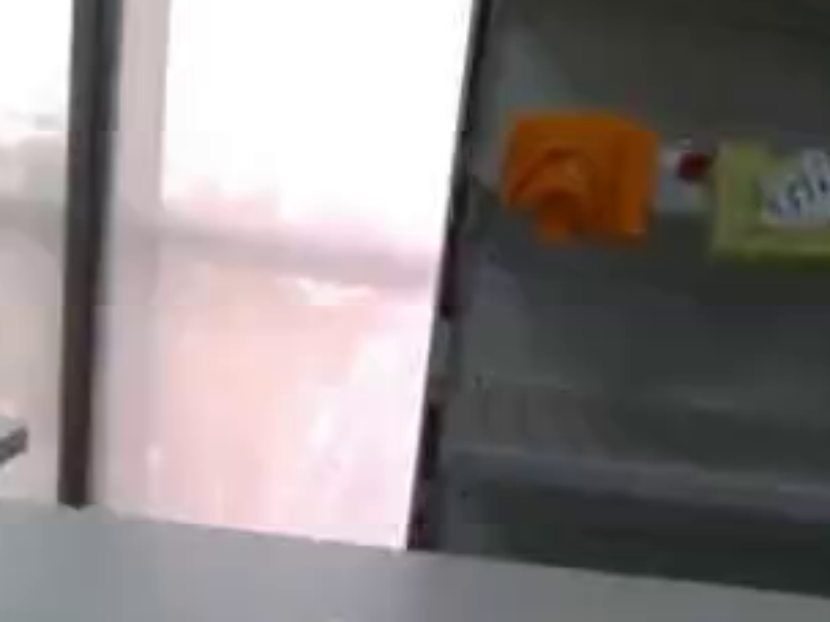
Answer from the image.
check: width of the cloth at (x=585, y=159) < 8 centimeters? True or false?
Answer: False
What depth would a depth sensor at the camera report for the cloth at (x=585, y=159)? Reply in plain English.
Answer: I'd estimate 108.0 centimeters.
